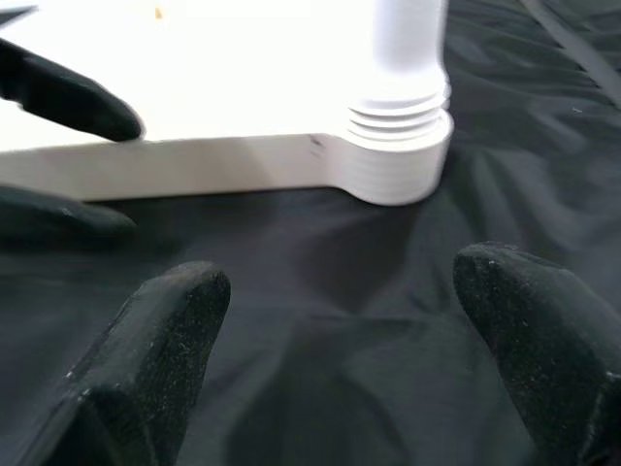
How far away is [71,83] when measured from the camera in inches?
7.43

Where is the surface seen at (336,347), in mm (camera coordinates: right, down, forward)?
(10, 48, 160)

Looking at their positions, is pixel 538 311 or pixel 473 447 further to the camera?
pixel 473 447

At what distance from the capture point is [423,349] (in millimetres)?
157

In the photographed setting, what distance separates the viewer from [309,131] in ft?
0.685

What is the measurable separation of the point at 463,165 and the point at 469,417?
0.160 m

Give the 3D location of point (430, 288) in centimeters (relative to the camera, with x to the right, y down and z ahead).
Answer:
(5.6, 2.8, 18.4)

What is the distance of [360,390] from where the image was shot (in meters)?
0.146

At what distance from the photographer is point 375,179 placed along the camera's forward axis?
0.207m

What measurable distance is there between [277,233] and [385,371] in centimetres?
9.4

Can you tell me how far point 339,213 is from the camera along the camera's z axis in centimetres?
22.4

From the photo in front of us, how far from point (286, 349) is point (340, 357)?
22 mm

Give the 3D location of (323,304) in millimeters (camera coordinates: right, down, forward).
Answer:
(6, 34, 177)

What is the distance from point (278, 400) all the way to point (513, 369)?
0.298ft

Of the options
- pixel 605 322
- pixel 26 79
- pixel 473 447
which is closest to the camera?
pixel 605 322

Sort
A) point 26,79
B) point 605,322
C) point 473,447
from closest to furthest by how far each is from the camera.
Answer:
point 605,322 < point 473,447 < point 26,79

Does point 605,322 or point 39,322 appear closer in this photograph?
point 605,322

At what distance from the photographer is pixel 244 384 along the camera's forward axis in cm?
14.8

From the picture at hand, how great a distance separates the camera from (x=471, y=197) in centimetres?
22.9

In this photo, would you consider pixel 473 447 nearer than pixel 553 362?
No

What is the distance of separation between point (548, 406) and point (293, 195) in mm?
182

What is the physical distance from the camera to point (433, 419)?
0.135 m

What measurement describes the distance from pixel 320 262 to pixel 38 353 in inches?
5.00
